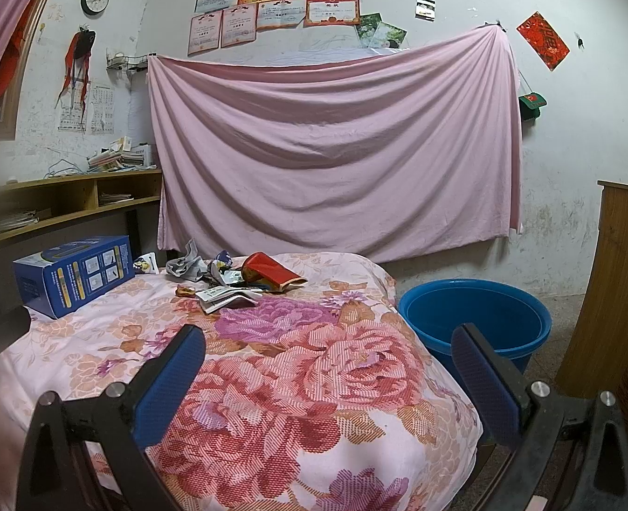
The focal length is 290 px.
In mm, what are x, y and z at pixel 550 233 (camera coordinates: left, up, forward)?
(-1325, 114, 1197)

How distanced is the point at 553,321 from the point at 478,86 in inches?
48.81

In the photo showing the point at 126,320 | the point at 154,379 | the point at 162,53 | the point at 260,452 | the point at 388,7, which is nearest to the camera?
the point at 154,379

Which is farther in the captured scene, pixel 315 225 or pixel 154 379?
pixel 315 225

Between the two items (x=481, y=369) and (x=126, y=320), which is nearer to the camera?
(x=481, y=369)

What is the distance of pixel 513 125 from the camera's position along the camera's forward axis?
1020 millimetres

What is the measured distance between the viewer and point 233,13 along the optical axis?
42.95 inches

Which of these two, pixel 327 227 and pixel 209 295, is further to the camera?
pixel 327 227

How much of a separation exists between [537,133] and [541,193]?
1.071 ft

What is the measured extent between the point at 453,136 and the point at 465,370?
1308 millimetres

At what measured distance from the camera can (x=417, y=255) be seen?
1260 millimetres

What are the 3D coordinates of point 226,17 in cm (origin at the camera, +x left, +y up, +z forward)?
(49.5, 128.6, 110.0)

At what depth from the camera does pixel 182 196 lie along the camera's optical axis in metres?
1.263

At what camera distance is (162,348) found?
0.240 m

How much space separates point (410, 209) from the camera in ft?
3.932

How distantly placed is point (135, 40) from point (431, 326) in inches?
82.55

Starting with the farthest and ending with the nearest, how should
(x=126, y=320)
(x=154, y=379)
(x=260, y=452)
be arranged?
(x=126, y=320)
(x=260, y=452)
(x=154, y=379)

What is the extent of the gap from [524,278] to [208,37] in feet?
7.232

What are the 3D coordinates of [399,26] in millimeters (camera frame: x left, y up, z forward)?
(-414, 1127, 1034)

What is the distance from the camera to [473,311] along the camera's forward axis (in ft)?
1.656

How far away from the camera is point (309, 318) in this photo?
30.9 cm

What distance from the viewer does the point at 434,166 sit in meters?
1.156

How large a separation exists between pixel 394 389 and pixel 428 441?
0.050m
